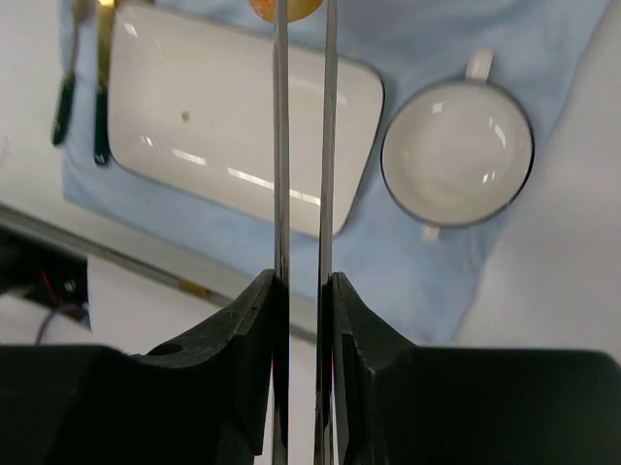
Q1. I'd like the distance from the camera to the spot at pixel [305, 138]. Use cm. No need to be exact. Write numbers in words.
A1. thirty-four centimetres

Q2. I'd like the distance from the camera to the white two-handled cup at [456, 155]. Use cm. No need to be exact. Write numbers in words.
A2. thirty-one centimetres

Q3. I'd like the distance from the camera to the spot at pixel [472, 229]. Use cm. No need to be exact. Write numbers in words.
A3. thirty-three centimetres

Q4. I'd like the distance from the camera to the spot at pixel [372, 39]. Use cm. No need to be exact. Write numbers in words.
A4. thirty centimetres

